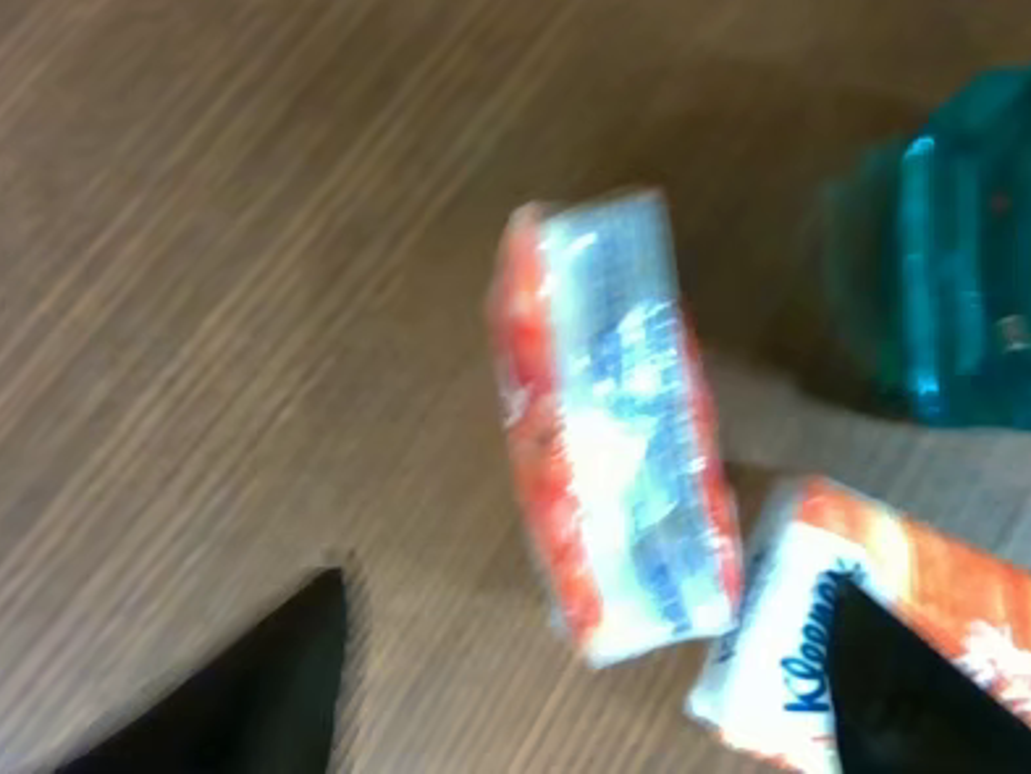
Before I go further, how long is the crinkled snack bag near (625, 499)? -> 7.0 cm
What's the minimum gripper opening that fits around the crinkled snack bag near (625, 499)? -> 3.4 cm
